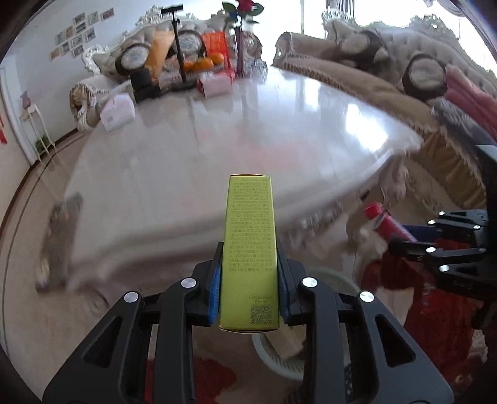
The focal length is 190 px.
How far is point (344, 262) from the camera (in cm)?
59.4
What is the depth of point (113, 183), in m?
0.226
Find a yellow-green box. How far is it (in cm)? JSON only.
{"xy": [249, 272], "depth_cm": 8.7}
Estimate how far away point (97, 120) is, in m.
1.080
